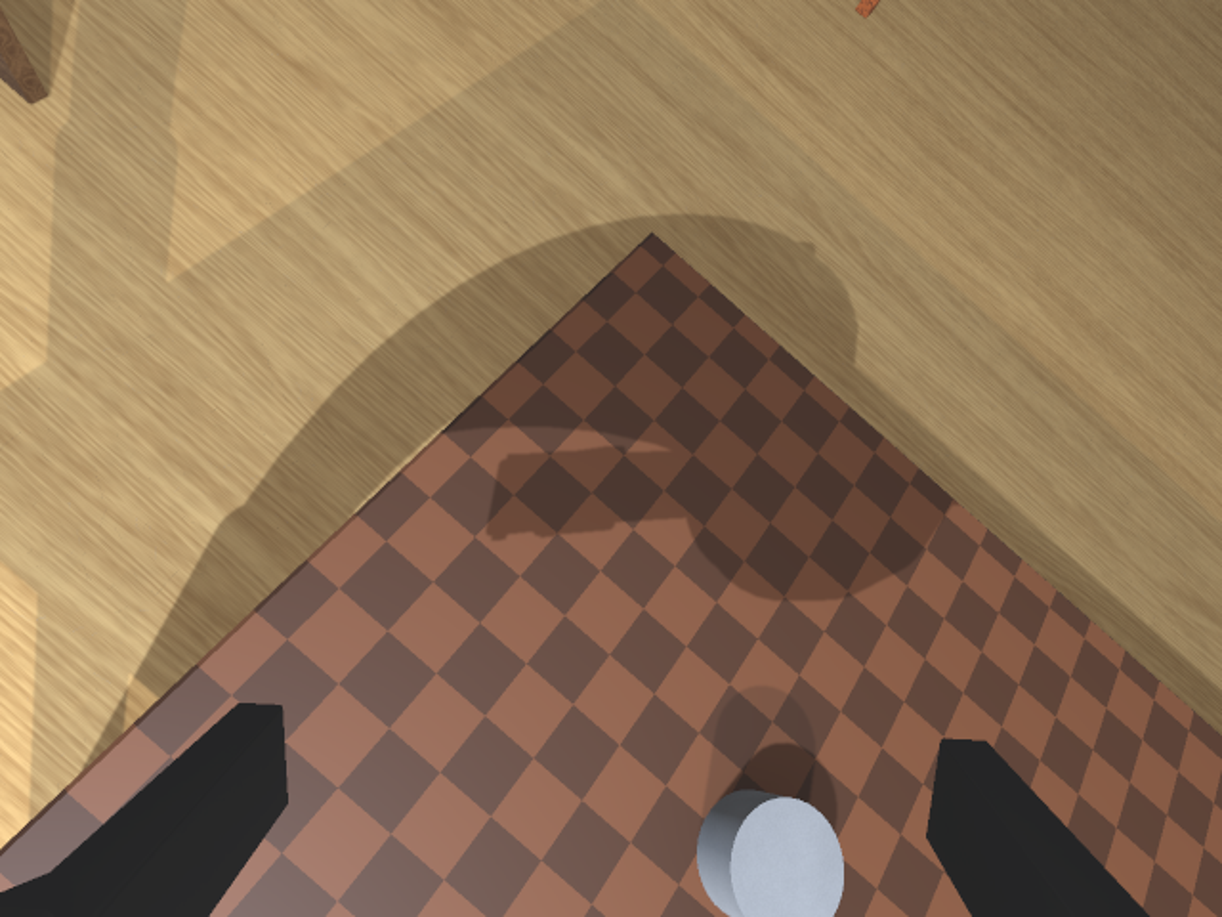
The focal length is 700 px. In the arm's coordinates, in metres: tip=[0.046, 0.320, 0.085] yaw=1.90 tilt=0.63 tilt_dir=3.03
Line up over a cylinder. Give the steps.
Cylinder: pixel (770, 856)
Going straight down, the gripper lands at: (487, 740)
Error right in the picture ≈ 0.097 m
Error up in the picture ≈ -0.032 m
Picture right, in the arm's axes = (cos(yaw), sin(yaw)) = (cos(1.90), sin(1.90)) = (-0.323, 0.946)
Picture up, in the arm's axes = (-sin(yaw), cos(yaw)) = (-0.946, -0.323)
Move = error right · picture right + error up · picture up = 0.097 · (-0.323, 0.946) + (-0.032) · (-0.946, -0.323) = (-0.001, 0.102) m
Goal = tip + move = (0.046, 0.320) + (-0.001, 0.102) = (0.045, 0.422) m
Length of the move = √((-0.001)² + 0.102²) = 0.102 m
Lined up before the move (within 0.02 m)? 0.102 ≥ 0.02, so no
